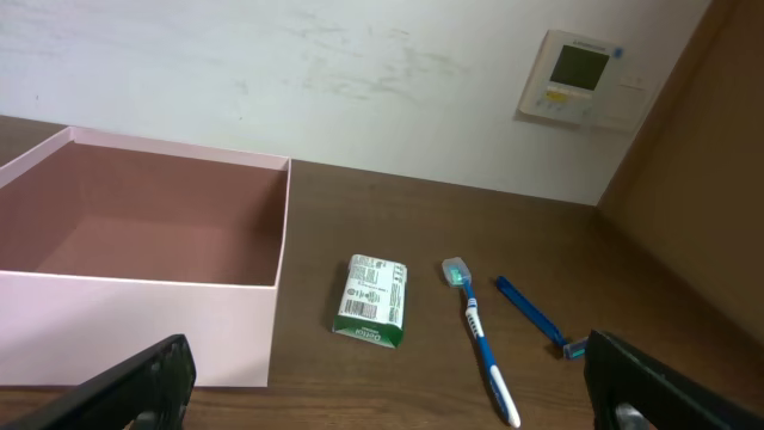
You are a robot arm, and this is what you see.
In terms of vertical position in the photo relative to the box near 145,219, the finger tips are further down.
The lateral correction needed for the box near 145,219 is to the left.
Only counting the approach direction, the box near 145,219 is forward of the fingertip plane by 282 mm.
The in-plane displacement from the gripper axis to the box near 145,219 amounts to 241 mm to the left and 97 mm down.
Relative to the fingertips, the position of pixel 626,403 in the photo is lower.
